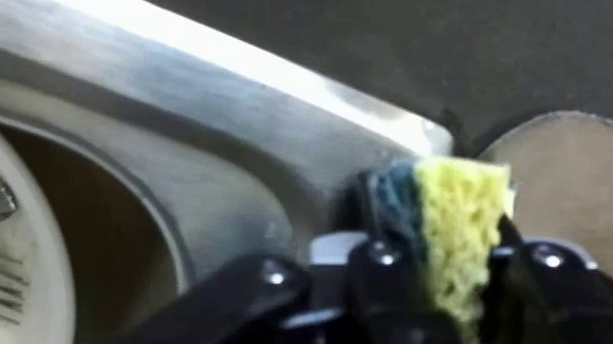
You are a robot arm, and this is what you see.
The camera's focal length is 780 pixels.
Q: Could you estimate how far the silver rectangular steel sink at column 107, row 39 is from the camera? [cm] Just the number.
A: 15.5
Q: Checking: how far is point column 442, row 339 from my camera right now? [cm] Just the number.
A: 9.9
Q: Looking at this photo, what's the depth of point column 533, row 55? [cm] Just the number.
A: 17.2
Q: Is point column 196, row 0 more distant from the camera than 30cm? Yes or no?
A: no
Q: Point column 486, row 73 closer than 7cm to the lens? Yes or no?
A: no
